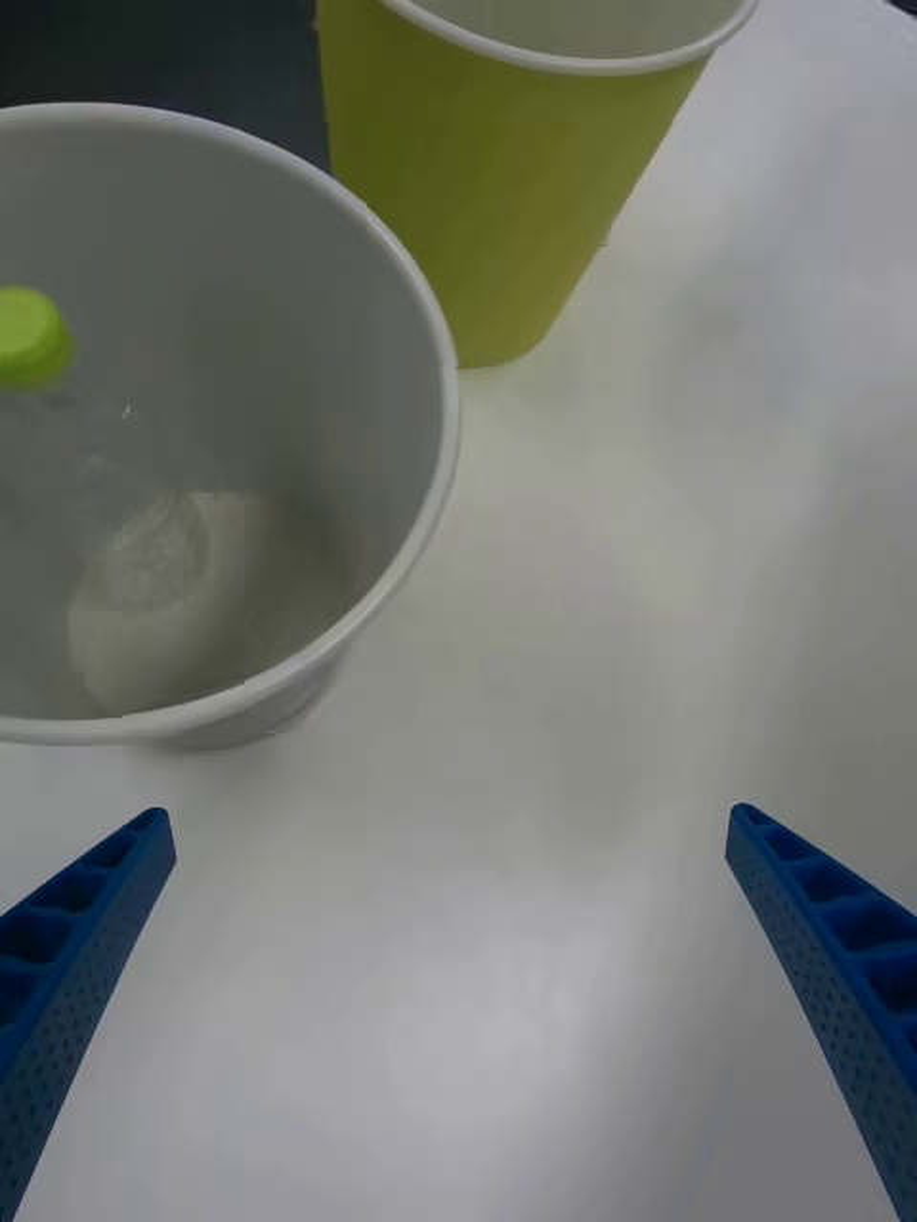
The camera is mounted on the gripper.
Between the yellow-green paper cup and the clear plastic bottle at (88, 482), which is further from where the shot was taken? clear plastic bottle
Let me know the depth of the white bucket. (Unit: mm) 299
